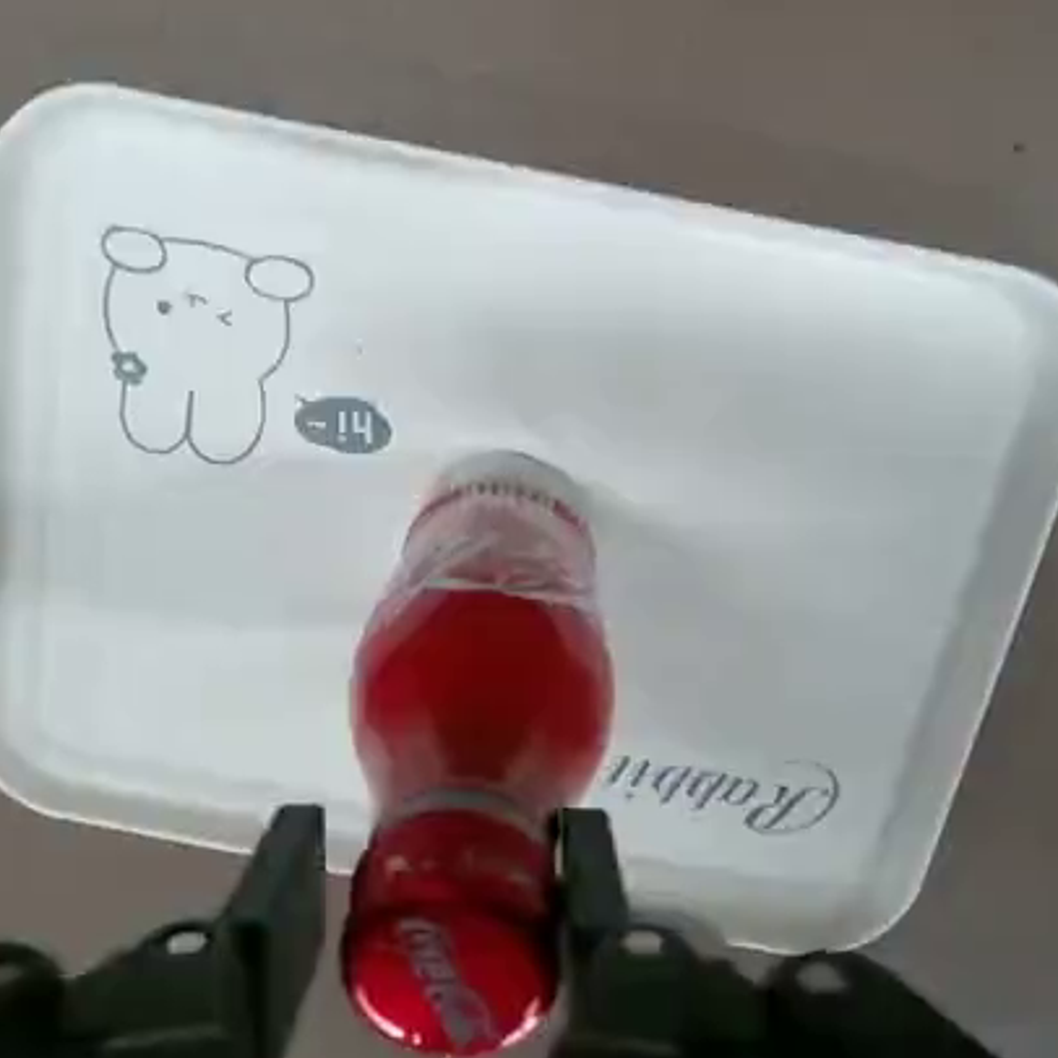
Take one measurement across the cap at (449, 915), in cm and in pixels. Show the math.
True span ≈ 2.9 cm
Edge pixels: (449, 811), (449, 1054)
Apparent span = 1054 - 811 = 243 px
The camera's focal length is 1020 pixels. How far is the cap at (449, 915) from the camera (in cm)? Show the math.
Depth = focal length * true span / apparent span = 1020 * 2.9 / 243 = 12.2 cm
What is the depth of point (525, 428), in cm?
29.2
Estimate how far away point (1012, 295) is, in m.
0.276
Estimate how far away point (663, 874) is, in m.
0.333
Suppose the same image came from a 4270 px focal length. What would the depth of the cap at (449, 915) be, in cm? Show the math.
Depth = focal length * true span / apparent span = 4270 * 2.9 / 243 = 51.0 cm
